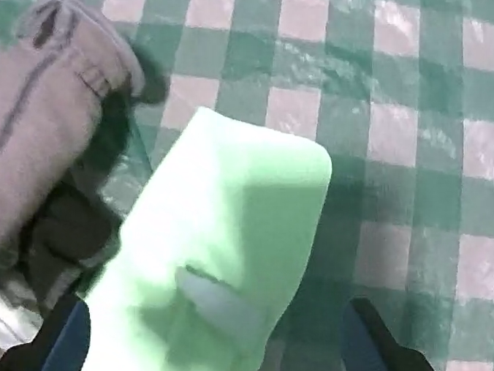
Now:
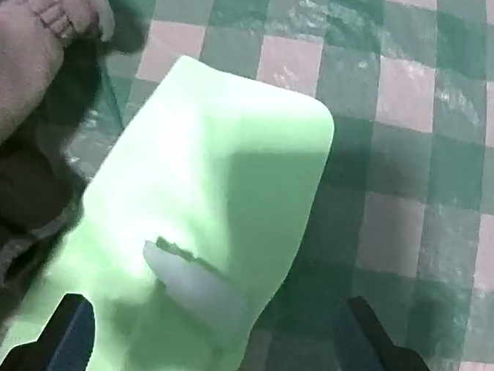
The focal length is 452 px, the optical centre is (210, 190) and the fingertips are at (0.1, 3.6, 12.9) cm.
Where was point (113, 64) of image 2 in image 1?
[140, 114]
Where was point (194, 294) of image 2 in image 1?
[218, 311]
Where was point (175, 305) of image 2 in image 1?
[203, 321]
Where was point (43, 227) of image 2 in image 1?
[90, 257]
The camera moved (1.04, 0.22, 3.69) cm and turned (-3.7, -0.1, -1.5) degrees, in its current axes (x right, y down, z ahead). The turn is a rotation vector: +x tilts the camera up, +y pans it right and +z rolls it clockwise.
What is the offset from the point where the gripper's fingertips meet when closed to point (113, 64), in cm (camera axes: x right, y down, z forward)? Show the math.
In image 1: (140, 114)
Lens distortion: too large to triangulate
Estimated depth ≈ 22.4 cm
Right of the camera ≈ -5.0 cm
Down from the camera ≈ -6.5 cm
From the fingertips = (right, down, depth) - fingertips = (-5.0, -6.5, 22.4) - (0.1, 3.6, 12.9) = (-5.1, -10.1, 9.5) cm
Would the fingertips close on that exact spot? no
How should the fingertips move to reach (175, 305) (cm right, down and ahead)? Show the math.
In image 1: (203, 321)
Lens distortion: small
Without the rotation = (203, 321) rotated by (3.7, 0.1, 1.5) degrees = (201, 290)
Shift in x = 201 - 175 = 26 px
Pixels from centre = 201 - 210 = -9 px
Depth = (focal length * move right - pixels from centre * move ahead) / shift = (452 * 1.04 - (-9) * 3.69) / 26 = (470.08 - (-33.21)) / 26 = 503.29 / 26 = 19.4 cm
Right of the camera = (x - centre x) * depth / focal length = (175 - 210) * 19.4 / 452 = -1.5 cm
Down from the camera = (y - centre y) * depth / focal length = (305 - 190) * 19.4 / 452 = 4.9 cm
From the fingertips = (right, down, depth) - fingertips = (-1.5, 4.9, 19.4) - (0.1, 3.6, 12.9) = (-1.6, 1.3, 6.5) cm
Would the fingertips close on that exact spot? no
